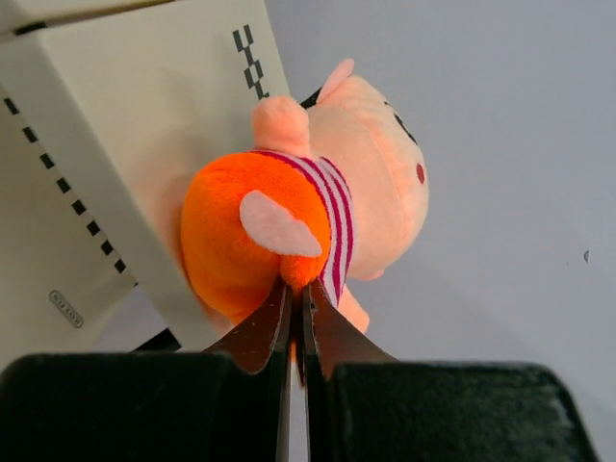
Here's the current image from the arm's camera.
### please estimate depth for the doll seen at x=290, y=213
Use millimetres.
The camera is 134 millimetres from the doll seen at x=290, y=213.

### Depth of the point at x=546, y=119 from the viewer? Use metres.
0.362 metres, roughly.

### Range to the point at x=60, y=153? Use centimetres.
Depth: 12.4 centimetres.

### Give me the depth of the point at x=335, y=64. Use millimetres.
Roughly 386 millimetres.

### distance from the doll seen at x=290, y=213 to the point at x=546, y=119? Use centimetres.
About 34.5 centimetres, straight-line.

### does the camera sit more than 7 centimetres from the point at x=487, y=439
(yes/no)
No

